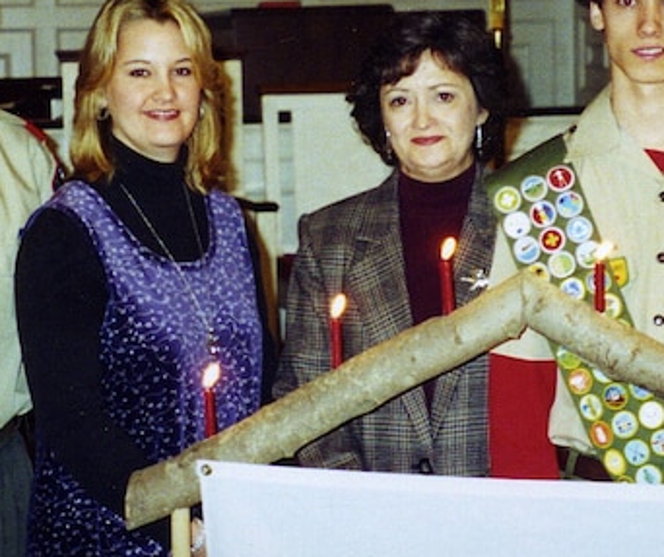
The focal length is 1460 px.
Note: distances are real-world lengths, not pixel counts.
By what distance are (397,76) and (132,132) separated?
1.61ft

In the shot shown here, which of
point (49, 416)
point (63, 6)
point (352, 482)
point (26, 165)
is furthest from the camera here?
point (63, 6)

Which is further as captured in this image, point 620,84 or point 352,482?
point 620,84

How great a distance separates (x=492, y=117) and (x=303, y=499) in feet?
3.66

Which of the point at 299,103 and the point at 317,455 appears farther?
the point at 299,103

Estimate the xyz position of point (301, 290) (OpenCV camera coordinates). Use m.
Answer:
(-0.05, 0.02, 2.68)

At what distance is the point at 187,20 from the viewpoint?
2.62 metres

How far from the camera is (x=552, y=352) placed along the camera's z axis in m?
2.37

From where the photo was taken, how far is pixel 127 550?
8.23 feet

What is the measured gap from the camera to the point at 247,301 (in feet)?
8.72

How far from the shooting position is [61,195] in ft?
8.49

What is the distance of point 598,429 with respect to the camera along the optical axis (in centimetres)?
236

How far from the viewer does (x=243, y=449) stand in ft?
6.08

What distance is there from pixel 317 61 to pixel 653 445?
485cm

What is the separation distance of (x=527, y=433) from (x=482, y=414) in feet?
0.62

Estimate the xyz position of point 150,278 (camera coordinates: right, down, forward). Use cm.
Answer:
(-31, 0, 255)

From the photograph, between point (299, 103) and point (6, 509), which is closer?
point (6, 509)

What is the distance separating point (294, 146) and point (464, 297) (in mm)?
3436

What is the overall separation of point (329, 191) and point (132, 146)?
3368mm

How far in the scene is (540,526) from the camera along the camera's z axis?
1.79 metres

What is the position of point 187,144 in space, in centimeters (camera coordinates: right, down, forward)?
(-27, -25, 274)

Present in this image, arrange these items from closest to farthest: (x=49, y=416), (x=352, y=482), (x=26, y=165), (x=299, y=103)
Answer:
(x=352, y=482)
(x=49, y=416)
(x=26, y=165)
(x=299, y=103)

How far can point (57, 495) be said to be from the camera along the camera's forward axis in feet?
8.26
